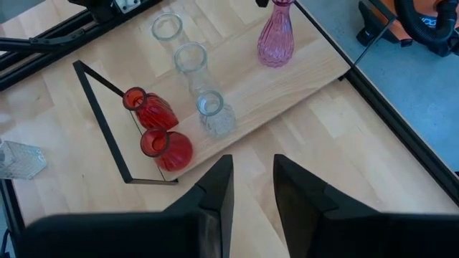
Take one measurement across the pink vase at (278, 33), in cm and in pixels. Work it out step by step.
Actual size ~ 5.3 cm
Opposite edges: (261, 33), (292, 33)
Apparent size = 292 - 261 = 31 px
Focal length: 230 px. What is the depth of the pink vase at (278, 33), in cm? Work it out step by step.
Depth = focal length * actual size / apparent size = 230 * 5.3 / 31 = 39.3 cm
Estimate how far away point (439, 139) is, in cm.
121.2
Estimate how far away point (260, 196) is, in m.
0.433
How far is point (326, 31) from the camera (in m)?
0.476
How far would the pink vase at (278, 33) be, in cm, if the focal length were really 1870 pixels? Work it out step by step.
Depth = focal length * actual size / apparent size = 1870 * 5.3 / 31 = 319.7 cm
